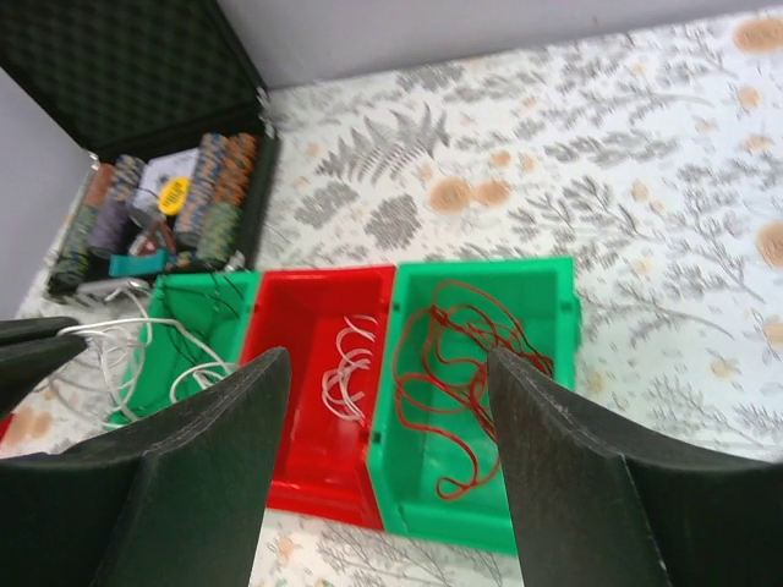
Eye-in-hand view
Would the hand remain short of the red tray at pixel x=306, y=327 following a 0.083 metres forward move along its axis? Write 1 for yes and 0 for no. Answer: 1
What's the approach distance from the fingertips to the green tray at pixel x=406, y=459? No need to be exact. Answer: approx. 5 centimetres
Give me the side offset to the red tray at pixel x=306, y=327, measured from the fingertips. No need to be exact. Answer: 8 centimetres to the left
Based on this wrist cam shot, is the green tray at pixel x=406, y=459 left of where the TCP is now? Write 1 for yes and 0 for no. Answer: 0
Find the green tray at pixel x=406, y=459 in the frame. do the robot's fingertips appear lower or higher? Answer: higher
